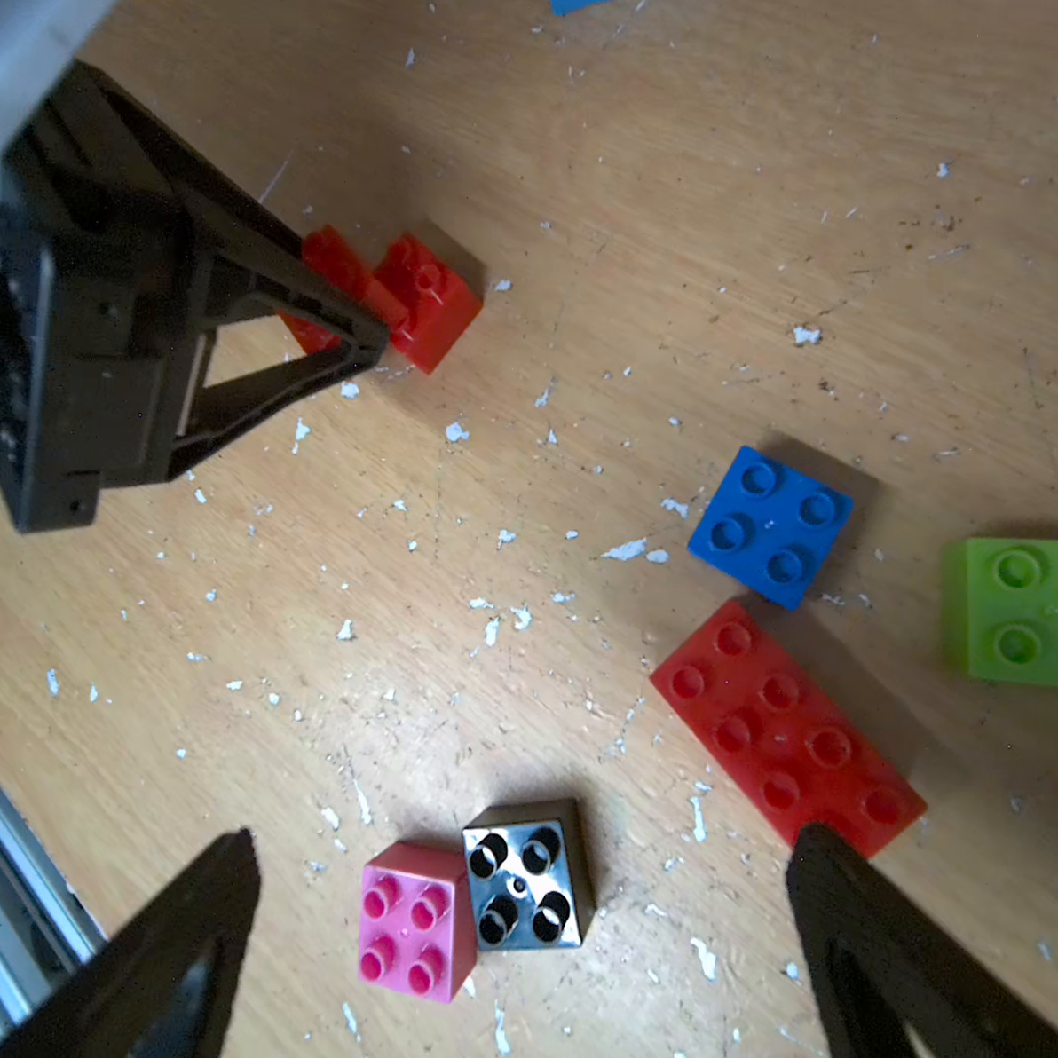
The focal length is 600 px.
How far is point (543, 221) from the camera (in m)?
0.215
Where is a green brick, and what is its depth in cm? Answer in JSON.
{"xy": [1038, 602], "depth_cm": 13.9}
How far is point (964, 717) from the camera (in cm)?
15.7
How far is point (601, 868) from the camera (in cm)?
18.1
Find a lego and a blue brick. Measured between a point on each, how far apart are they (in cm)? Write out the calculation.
Lego: at (772, 728), depth ≈ 15.4 cm
Blue brick: at (772, 524), depth ≈ 15.9 cm
Difference in the image plane ≈ 4.9 cm
Depth difference = 15.9 − 15.4 = 0.5 cm
Total distance = √(difference in the image plane² + depth difference²) = √(4.9² + 0.5²) = 4.9 cm
